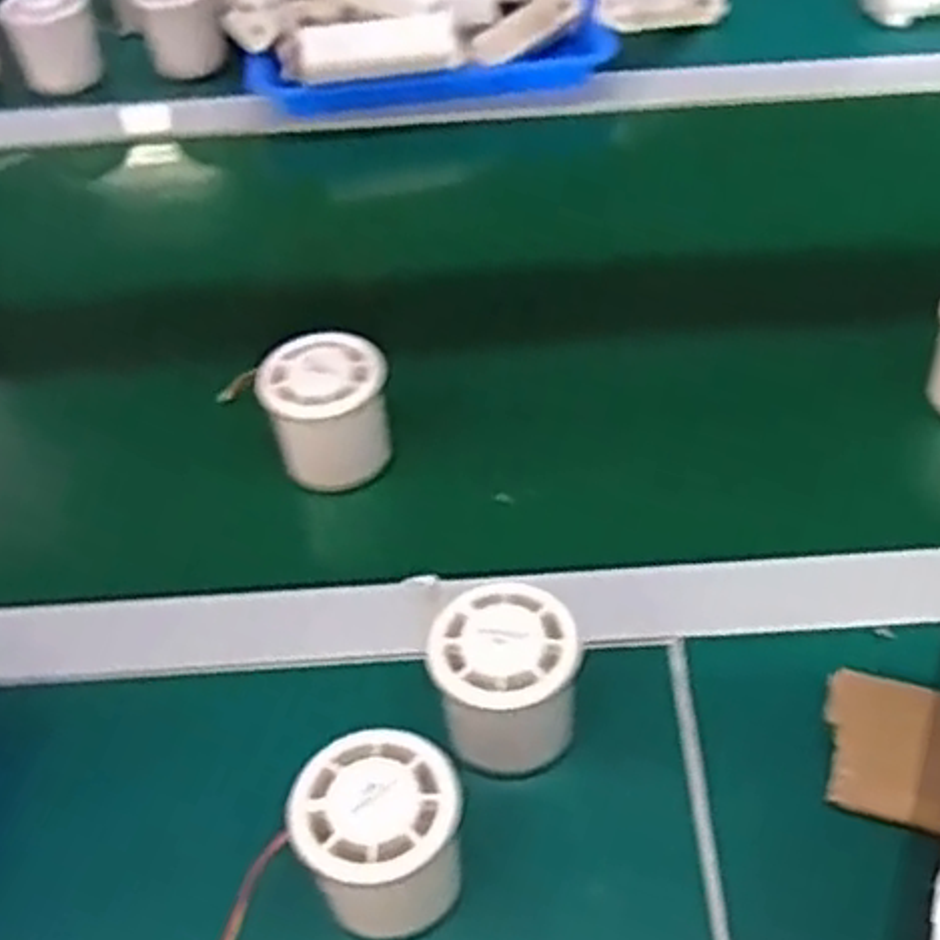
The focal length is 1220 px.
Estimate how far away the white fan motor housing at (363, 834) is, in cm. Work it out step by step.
Endpoints: (373, 728), (373, 939)
Real span ≈ 7.9 cm
Span in the image = 939 − 728 = 211 px
Distance = focal length × real span / span in the image = 1220 × 7.9 / 211 = 45.7 cm
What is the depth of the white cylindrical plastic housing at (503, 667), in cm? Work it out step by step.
Endpoints: (503, 581), (503, 776)
Real span ≈ 7.9 cm
Span in the image = 776 − 581 = 195 px
Distance = focal length × real span / span in the image = 1220 × 7.9 / 195 = 49.4 cm
